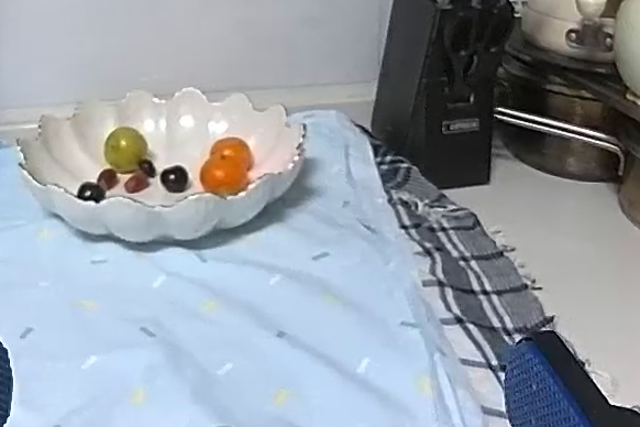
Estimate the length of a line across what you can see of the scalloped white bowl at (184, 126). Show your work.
True size ≈ 27.5 cm
Edge pixels: (24, 175), (301, 158)
Size in the image = sqrt((301 - 24)^2 + (175 - 158)^2) = 278 px
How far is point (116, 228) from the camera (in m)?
0.567
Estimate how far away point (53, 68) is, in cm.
77.7
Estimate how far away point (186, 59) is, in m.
0.805
